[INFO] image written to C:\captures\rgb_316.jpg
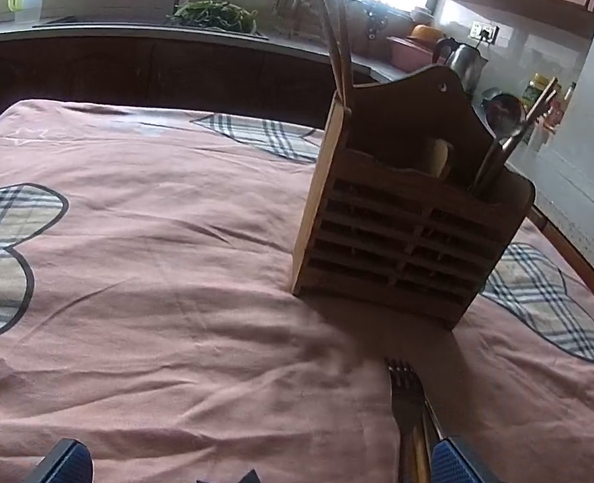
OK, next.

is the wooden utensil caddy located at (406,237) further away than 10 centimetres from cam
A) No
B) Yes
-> B
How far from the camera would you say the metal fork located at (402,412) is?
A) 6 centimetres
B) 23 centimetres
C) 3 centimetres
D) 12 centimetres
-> B
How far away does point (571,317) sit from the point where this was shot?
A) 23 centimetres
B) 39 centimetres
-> B
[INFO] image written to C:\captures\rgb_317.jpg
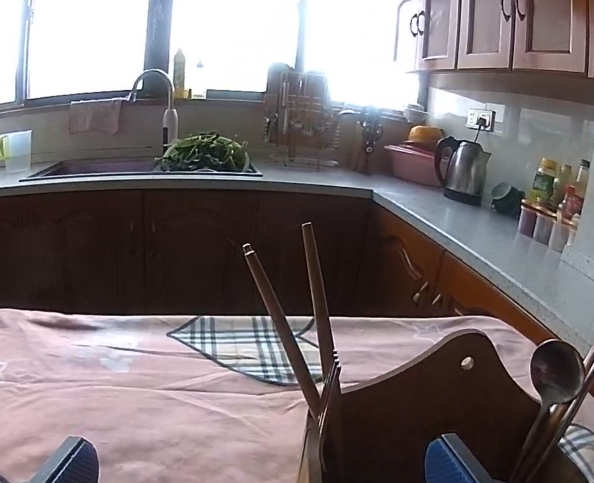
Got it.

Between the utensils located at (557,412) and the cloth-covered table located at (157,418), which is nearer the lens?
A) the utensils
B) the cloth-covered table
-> A
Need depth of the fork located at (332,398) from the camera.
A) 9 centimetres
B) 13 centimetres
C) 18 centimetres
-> C
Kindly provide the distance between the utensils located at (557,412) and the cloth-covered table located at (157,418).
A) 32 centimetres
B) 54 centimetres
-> A
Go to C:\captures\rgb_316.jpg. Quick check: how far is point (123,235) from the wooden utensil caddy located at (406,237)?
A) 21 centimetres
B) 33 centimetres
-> A
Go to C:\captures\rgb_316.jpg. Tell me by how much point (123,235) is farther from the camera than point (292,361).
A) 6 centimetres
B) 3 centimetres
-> A
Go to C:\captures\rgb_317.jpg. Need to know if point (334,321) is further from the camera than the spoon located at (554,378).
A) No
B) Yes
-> B
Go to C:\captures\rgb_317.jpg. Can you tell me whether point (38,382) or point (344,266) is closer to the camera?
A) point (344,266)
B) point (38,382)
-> B
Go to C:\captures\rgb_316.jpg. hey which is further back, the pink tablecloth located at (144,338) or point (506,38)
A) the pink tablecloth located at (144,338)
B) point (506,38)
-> B
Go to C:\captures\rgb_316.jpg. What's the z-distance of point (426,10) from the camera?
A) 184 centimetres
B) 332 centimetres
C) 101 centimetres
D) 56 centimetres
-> A
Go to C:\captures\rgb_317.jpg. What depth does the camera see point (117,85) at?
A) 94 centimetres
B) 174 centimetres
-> B
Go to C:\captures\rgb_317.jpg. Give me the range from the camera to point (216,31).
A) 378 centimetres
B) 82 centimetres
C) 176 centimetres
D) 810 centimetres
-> C
